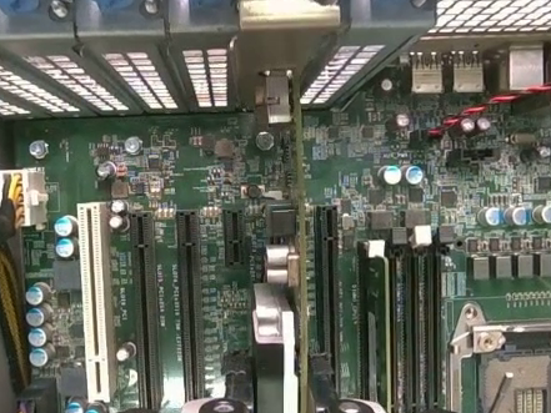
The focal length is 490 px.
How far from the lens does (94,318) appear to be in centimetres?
20.5

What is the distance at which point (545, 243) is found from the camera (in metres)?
0.236

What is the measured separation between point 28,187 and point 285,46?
12.6 centimetres

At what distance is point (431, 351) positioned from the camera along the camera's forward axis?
9.06 inches

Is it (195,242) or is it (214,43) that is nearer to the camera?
(214,43)

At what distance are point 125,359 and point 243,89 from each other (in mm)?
132

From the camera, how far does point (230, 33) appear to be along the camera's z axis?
115mm

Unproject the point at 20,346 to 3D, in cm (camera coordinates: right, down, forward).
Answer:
(-11.2, 6.2, 20.8)

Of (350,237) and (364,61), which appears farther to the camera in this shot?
(350,237)

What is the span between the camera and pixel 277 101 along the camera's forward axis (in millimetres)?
160

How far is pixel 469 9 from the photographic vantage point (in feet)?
0.552

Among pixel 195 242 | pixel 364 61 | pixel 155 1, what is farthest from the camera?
pixel 195 242

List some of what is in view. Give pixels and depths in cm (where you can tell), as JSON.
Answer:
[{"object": "CPU socket", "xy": [530, 381], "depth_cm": 23.5}, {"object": "green motherboard", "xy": [474, 162], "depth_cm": 23.2}, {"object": "gpu", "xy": [275, 343]}]

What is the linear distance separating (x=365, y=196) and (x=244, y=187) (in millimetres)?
55

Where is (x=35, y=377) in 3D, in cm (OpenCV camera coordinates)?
(-10.8, 7.7, 21.3)

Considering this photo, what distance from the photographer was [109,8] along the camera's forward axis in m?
0.107

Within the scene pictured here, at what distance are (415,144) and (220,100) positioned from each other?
0.093 meters

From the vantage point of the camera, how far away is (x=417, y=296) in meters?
0.228
